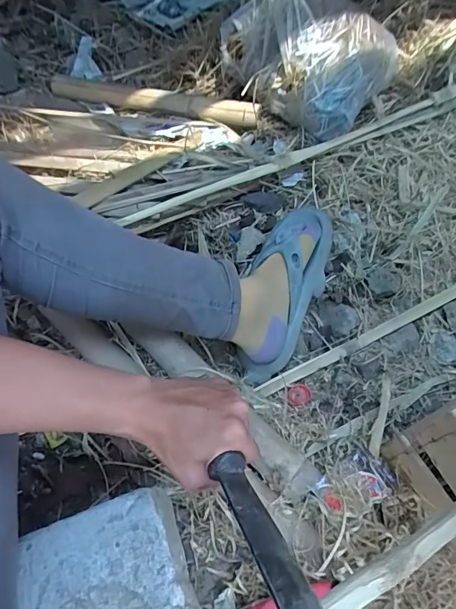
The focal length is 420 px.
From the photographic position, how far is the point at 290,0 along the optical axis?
2.393 ft

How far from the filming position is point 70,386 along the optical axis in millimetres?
334

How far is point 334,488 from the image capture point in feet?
1.679

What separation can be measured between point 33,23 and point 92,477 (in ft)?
3.599

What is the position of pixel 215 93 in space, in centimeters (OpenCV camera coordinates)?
(-2.6, -46.2, 93.4)

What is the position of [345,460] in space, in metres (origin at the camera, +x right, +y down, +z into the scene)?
(0.152, 0.201, 0.536)

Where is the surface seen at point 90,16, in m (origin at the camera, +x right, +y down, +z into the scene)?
(-0.348, -0.728, 1.086)

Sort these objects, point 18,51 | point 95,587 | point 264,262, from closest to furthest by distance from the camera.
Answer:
1. point 95,587
2. point 264,262
3. point 18,51

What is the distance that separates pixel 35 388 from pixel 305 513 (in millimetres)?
363

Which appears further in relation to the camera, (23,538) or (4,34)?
(4,34)

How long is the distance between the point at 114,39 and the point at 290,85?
1.735 feet

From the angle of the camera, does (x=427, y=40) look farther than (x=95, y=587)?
Yes

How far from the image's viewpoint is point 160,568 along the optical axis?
0.404 m

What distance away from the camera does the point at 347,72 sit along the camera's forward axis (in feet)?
2.468

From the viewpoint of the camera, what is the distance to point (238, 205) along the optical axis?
788mm

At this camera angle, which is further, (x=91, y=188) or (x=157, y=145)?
(x=157, y=145)

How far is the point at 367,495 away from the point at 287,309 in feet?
0.860

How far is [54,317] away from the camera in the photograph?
0.659 meters

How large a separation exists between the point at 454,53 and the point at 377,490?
886mm

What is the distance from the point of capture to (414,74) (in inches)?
35.08

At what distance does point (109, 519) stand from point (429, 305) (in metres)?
0.555

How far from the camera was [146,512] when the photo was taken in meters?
0.430

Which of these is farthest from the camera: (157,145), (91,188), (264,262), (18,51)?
(18,51)
